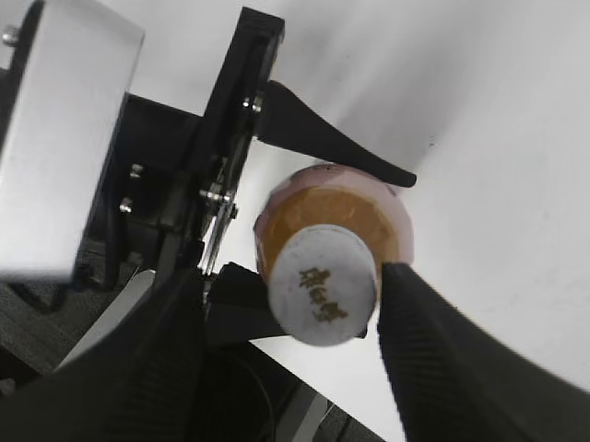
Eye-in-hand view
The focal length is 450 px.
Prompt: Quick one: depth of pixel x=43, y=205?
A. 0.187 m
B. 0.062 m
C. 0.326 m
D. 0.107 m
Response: D. 0.107 m

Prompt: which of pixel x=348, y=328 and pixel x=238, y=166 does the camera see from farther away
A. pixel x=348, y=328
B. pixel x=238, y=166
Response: B. pixel x=238, y=166

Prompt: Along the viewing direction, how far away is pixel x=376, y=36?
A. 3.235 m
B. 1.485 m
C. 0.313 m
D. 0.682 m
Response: C. 0.313 m

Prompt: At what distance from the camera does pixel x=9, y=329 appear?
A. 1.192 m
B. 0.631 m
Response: A. 1.192 m

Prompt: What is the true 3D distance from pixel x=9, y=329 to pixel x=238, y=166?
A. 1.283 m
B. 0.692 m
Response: A. 1.283 m

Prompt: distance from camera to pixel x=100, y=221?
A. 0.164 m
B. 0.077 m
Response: A. 0.164 m

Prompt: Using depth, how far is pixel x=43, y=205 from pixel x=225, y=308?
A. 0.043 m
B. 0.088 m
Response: B. 0.088 m

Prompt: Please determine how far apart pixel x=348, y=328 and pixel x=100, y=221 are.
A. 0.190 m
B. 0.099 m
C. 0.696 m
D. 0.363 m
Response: B. 0.099 m

